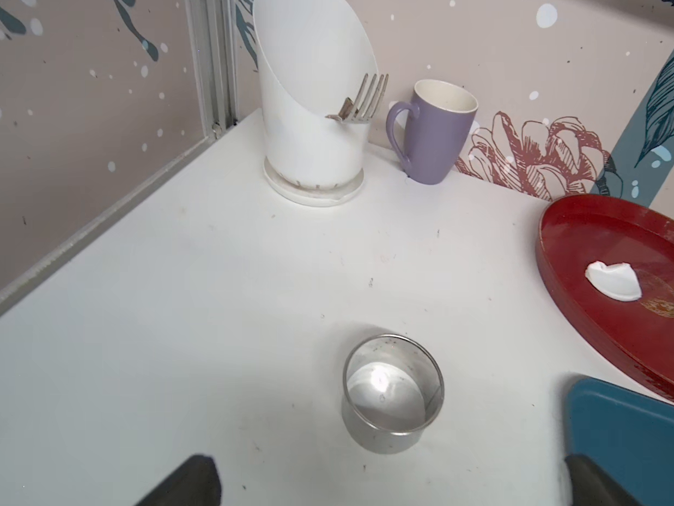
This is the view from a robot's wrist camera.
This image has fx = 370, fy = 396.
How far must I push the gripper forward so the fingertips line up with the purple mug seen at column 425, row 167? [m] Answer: 0.408 m
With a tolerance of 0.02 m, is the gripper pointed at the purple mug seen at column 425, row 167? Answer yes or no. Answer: no
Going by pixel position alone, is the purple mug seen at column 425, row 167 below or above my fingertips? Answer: above
